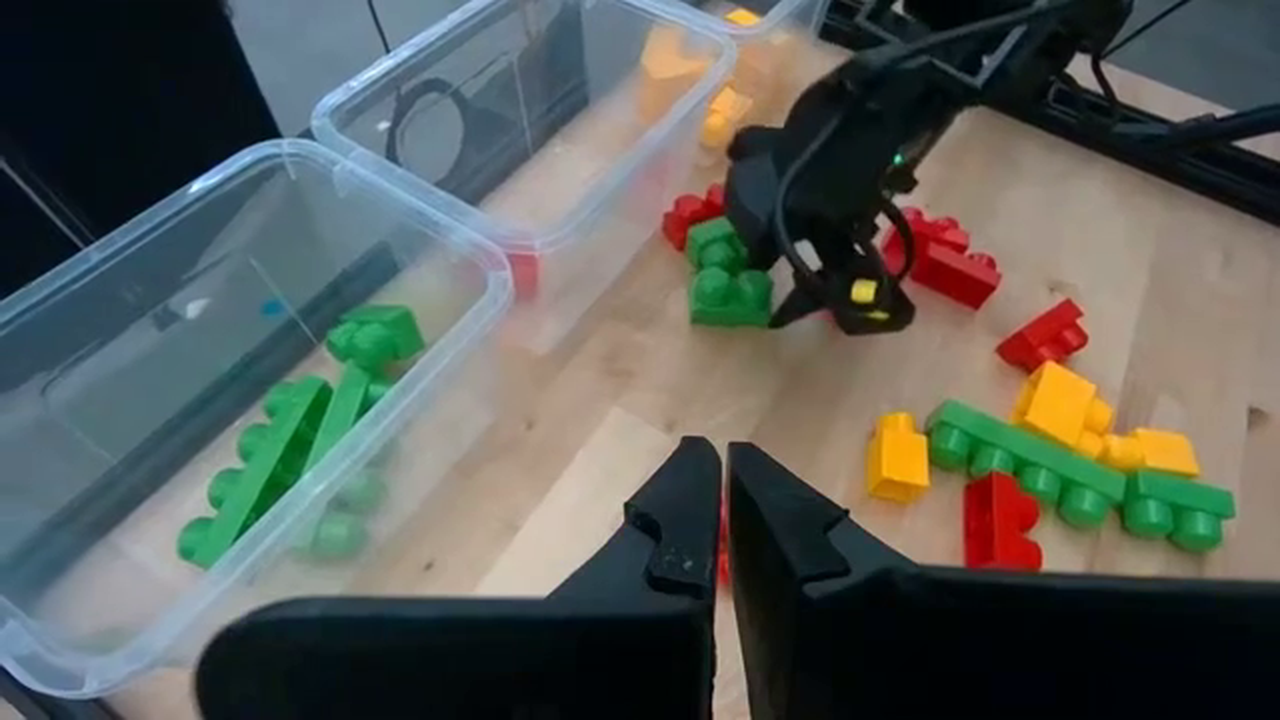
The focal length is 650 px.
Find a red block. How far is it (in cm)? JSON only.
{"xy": [1003, 511], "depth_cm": 41.1}
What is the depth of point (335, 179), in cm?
37.6
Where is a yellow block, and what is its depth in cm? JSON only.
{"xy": [901, 447], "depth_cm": 42.9}
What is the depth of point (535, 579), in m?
0.399
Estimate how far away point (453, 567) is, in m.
0.399
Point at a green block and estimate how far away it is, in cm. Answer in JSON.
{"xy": [981, 447], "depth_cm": 44.0}
